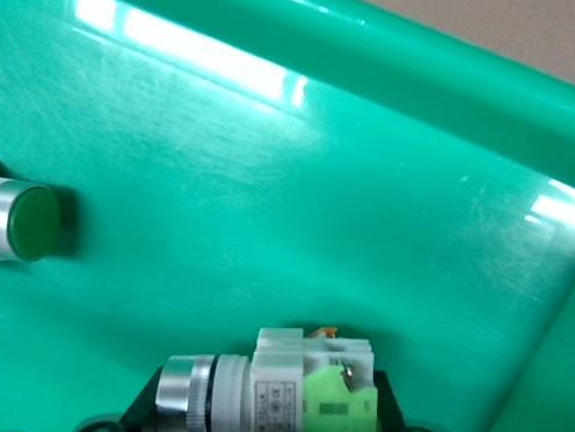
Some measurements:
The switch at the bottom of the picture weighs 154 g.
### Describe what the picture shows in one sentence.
A shiny green tray or bin holds a push-button switch with a silver collar and a grey and lime-green body at the bottom edge, between dark gripper parts, and another button with a green end at the left edge.

### What distance separates the point at 273,420 from the camera? Reply in plain English.
The point at 273,420 sits 11.9 centimeters from the camera.

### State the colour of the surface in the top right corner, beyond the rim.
It is a brownish beige.

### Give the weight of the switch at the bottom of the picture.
154 g

